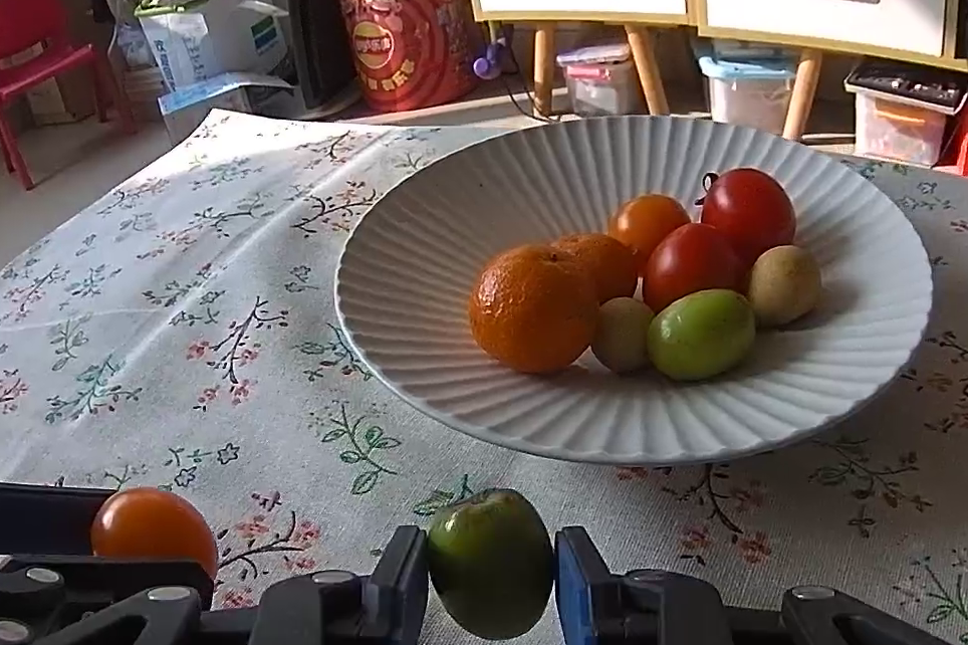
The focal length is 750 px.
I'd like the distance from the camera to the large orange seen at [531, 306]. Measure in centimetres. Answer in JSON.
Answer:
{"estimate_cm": 22.4}
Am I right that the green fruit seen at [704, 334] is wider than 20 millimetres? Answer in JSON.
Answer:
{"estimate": true}
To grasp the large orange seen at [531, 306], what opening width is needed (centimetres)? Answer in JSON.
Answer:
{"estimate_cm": 4.0}
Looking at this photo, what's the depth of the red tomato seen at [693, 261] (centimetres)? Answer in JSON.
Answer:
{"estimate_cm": 24.2}
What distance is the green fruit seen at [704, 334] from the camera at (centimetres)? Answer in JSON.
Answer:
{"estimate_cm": 22.1}
